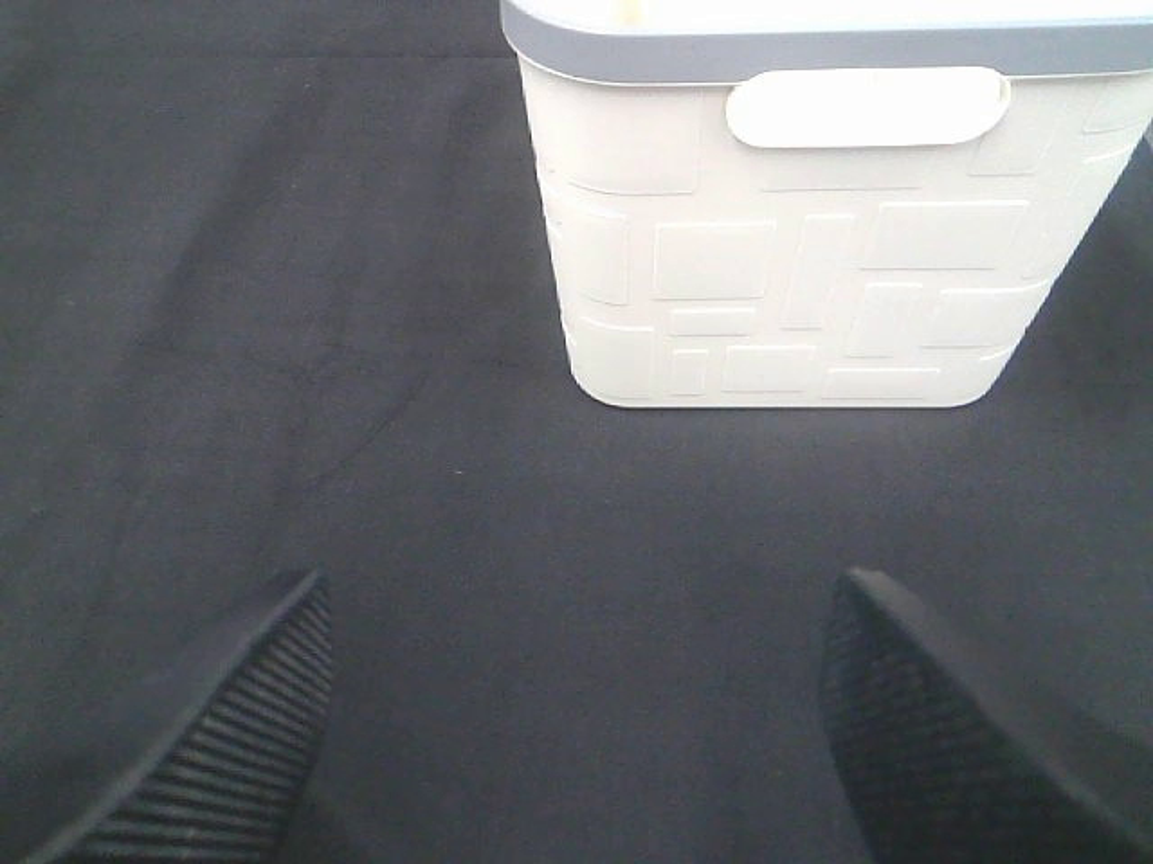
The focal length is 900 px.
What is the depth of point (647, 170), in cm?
34.4
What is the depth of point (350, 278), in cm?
56.3
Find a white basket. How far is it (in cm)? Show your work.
Location: (793, 270)
Opposite edges: (543, 204), (1103, 204)
Span in pixels = 1103 - 543 = 560 px
Real span ~ 22.3 cm
Distance = focal length * real span / span in pixels = 900 * 22.3 / 560 = 35.8 cm
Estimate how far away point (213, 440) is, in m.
0.480
